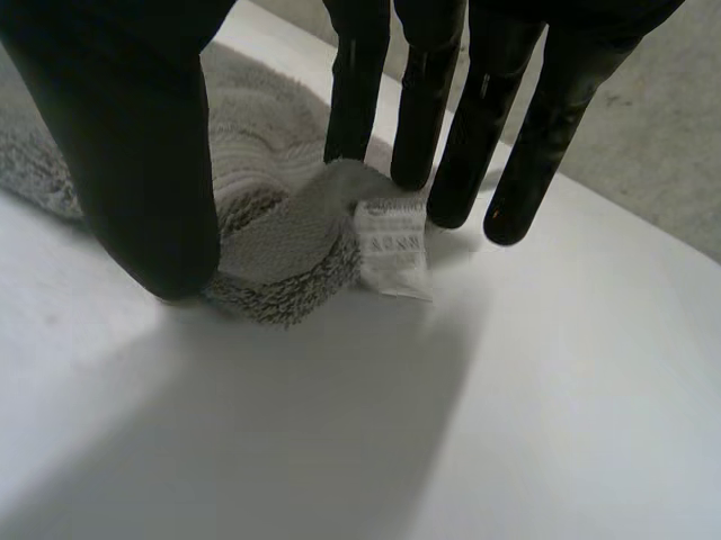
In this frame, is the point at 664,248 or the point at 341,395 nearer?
the point at 341,395

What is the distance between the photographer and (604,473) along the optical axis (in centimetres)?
28.5

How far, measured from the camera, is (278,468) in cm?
22.0

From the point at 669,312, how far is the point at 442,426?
32.1cm

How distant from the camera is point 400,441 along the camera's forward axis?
0.253m

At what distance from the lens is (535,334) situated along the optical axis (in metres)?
0.355

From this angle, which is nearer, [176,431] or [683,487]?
[176,431]

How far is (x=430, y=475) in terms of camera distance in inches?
9.65

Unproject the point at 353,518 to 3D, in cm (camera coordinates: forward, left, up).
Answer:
(21.7, 0.2, -12.4)

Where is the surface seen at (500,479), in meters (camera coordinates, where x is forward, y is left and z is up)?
(0.258, -0.084, -0.125)

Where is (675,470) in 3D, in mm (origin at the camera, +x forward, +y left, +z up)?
(305, -221, -142)

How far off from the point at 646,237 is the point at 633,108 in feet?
0.529

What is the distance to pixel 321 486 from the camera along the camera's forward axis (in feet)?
0.728

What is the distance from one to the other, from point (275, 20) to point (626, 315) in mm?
609

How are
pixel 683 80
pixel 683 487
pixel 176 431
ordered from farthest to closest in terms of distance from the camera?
1. pixel 683 80
2. pixel 683 487
3. pixel 176 431

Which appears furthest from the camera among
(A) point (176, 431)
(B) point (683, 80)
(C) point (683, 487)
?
(B) point (683, 80)

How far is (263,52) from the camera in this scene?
1.846 feet

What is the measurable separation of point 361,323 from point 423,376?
0.053 m

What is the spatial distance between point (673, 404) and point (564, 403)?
0.363 feet

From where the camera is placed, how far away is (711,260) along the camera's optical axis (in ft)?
1.861

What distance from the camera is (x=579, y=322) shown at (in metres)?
0.386

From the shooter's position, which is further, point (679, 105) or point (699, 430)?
point (679, 105)

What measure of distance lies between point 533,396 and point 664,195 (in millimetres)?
416
